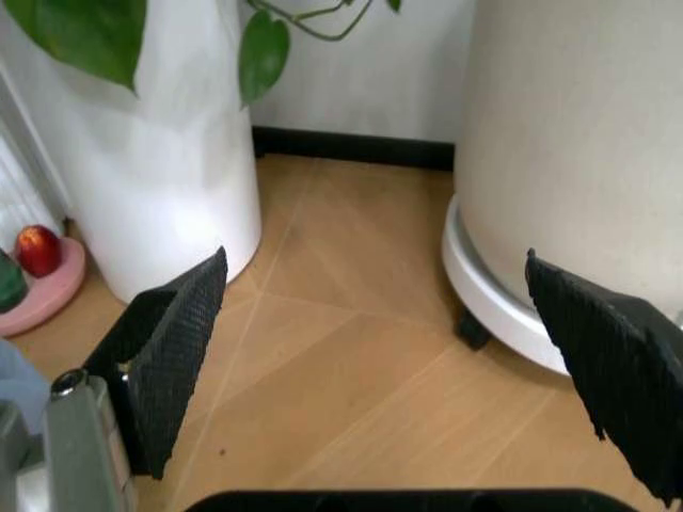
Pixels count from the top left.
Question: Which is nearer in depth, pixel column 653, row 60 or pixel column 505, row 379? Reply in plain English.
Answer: Comparing pixel column 653, row 60 and pixel column 505, row 379, the smaller distance from the camera belongs to pixel column 653, row 60.

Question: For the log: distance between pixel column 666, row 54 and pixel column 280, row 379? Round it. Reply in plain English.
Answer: The straight-line distance between pixel column 666, row 54 and pixel column 280, row 379 is 55 cm.

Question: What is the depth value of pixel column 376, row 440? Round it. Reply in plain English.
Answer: Looking through the camera, pixel column 376, row 440 is about 51 cm away.

